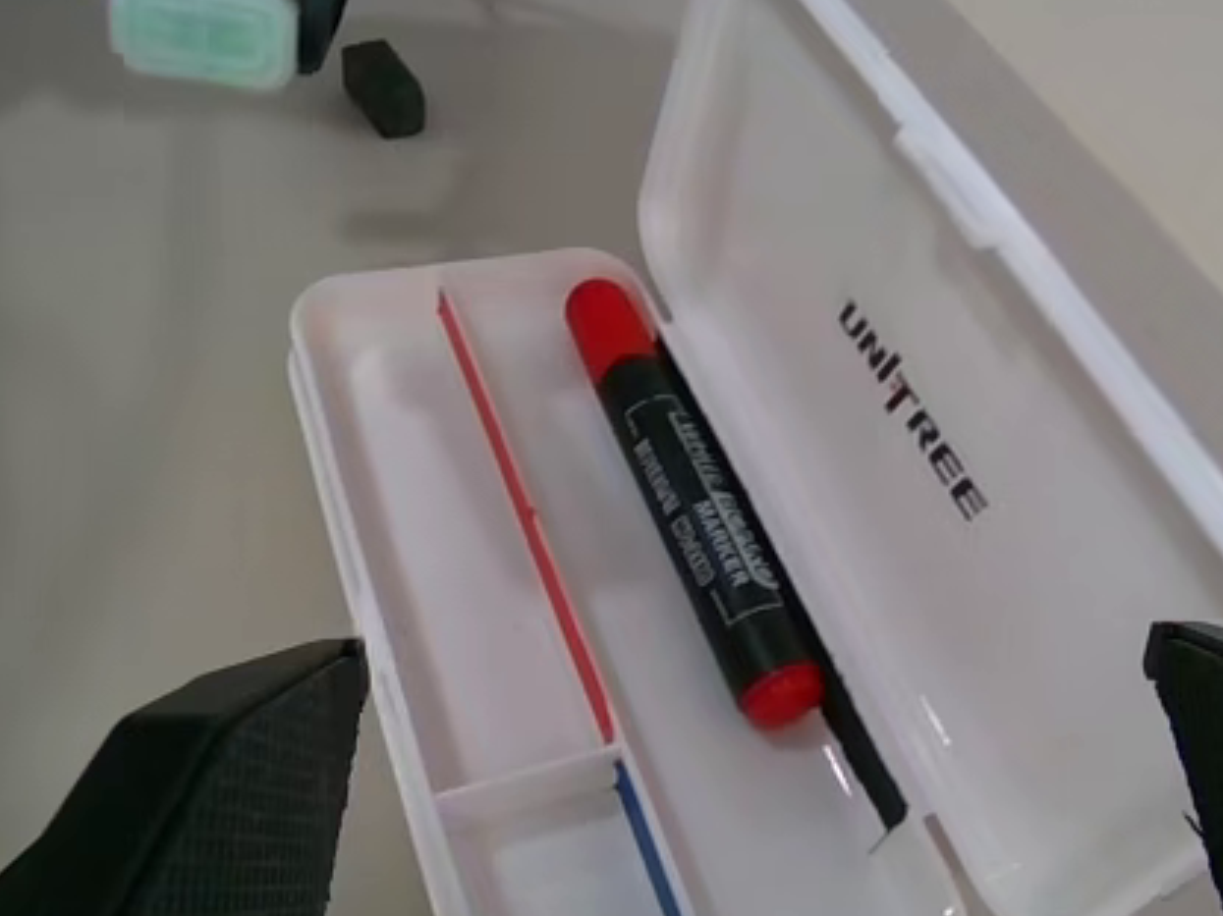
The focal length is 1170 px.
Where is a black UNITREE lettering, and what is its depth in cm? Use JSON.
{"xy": [882, 357], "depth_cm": 22.2}
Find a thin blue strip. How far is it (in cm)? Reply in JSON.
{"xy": [626, 793], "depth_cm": 22.4}
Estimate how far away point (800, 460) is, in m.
0.25
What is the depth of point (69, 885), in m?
0.06
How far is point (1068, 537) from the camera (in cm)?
18.5
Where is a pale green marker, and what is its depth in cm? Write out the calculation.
Location: (181, 25)
Opposite edges: (110, 15), (294, 40)
Size in pixels = √((294 − 110)² + (40 − 15)²) = 186 px
Physical size ≈ 3.4 cm
Distance from the camera = focal length × physical size / size in pixels = 1170 × 3.4 / 186 = 21.4 cm
